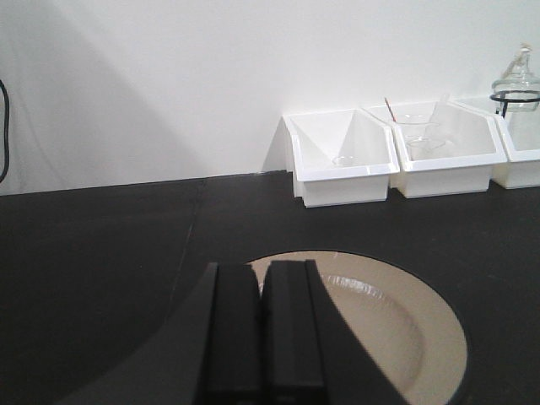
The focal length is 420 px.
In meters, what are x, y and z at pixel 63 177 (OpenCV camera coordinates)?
(-0.402, -0.015, 0.842)

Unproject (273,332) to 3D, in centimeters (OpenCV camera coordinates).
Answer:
(0.2, 3.0, 8.4)

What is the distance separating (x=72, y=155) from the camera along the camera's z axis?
0.828 m

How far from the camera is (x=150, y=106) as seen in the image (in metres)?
0.803

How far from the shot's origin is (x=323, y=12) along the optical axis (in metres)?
0.758

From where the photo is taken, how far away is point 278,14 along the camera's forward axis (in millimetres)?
757

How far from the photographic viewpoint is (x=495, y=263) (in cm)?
47.0

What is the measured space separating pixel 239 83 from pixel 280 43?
106 millimetres

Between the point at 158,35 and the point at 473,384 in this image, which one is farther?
the point at 158,35

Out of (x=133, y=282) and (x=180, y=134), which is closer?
(x=133, y=282)

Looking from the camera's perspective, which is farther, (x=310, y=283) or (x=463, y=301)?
(x=463, y=301)

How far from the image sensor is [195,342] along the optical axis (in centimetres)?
7.9

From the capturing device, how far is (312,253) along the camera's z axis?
437 millimetres

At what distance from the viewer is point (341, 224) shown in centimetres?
59.6

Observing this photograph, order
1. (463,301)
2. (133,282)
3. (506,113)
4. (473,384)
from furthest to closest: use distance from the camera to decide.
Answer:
1. (506,113)
2. (133,282)
3. (463,301)
4. (473,384)

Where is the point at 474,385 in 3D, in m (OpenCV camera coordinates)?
(0.164, 0.155, 0.323)

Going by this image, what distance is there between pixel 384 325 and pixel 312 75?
552 mm

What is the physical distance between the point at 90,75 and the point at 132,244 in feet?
1.217

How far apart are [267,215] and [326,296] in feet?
1.796

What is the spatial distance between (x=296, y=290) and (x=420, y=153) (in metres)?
0.732

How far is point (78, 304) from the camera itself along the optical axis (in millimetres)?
466

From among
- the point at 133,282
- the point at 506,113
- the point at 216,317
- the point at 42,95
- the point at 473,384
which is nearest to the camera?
the point at 216,317

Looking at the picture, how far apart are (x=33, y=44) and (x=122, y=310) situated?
564 millimetres
